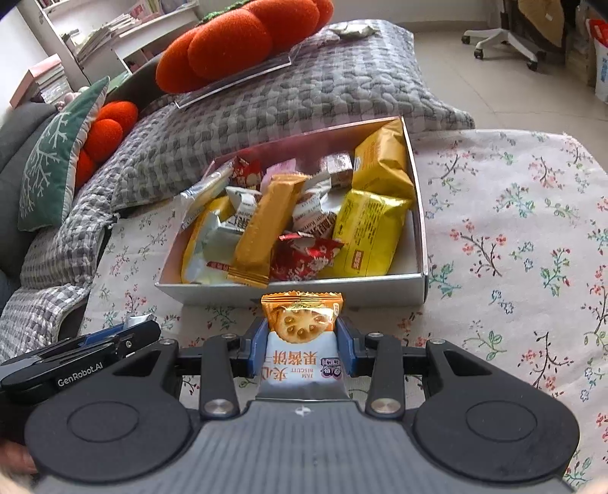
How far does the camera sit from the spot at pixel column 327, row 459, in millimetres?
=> Its depth is about 42 mm.
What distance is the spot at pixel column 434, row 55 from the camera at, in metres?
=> 1.12 m, roughly.
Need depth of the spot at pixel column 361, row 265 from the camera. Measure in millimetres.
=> About 207 mm.
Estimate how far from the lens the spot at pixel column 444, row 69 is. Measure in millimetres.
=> Its depth is about 1007 mm.
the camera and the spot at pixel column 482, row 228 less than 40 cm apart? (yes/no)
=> Yes.
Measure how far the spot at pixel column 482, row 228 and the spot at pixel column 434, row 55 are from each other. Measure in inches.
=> Best guess: 60 in.
